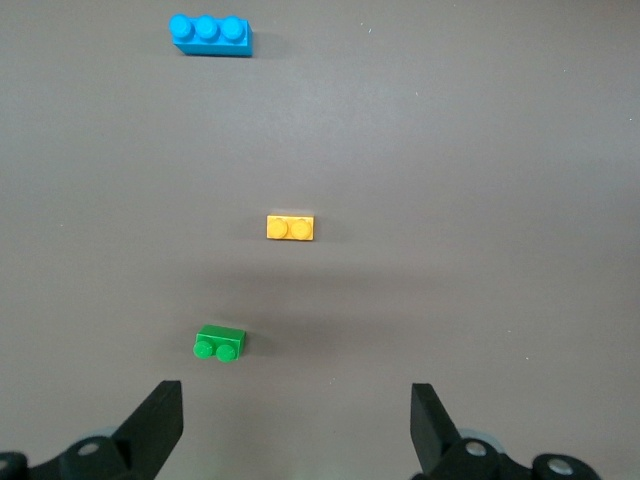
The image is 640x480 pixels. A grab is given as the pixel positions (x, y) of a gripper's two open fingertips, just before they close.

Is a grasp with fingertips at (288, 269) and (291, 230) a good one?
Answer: No

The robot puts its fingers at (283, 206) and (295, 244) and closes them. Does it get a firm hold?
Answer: Yes

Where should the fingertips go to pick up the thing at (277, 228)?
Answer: [[290, 244], [291, 208]]

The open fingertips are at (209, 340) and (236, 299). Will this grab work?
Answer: No

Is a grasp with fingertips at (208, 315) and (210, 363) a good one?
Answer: Yes

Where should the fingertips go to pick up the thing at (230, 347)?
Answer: [[209, 362], [233, 320]]

